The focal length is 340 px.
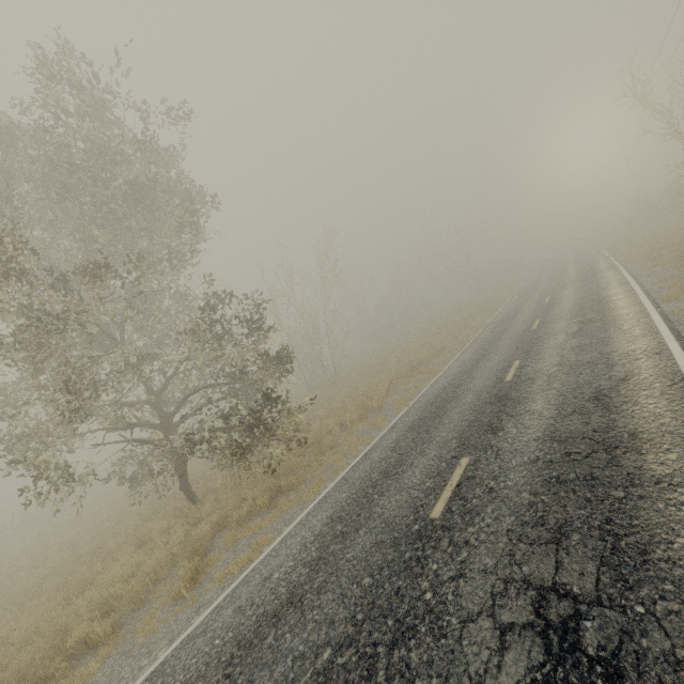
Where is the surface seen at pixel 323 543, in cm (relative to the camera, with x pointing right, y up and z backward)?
(-34, -370, -629)

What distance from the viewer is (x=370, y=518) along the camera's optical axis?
6309mm

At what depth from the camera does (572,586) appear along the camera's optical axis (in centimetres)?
351

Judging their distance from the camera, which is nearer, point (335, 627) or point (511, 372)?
point (335, 627)

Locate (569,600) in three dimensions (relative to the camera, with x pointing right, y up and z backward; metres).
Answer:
(2.25, -2.56, -3.39)

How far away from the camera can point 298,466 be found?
36.4 feet

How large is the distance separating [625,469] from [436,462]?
324 centimetres

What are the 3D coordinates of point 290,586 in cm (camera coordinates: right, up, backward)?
(-84, -395, -554)

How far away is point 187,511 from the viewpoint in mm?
11625

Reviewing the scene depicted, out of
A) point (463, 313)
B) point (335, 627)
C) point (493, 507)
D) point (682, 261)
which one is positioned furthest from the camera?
point (463, 313)

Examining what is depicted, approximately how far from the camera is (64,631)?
293 inches

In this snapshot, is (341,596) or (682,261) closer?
(341,596)

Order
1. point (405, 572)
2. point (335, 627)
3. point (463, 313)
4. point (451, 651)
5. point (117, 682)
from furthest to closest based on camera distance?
point (463, 313)
point (117, 682)
point (405, 572)
point (335, 627)
point (451, 651)

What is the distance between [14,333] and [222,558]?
6584 millimetres

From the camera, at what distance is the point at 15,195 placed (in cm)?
849

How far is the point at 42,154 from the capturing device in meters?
8.84

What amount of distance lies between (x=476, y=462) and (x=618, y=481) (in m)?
2.28

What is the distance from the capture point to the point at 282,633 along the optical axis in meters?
4.61

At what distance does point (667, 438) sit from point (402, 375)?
13335 millimetres

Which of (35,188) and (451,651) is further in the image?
(35,188)

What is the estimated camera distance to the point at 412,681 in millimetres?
3291
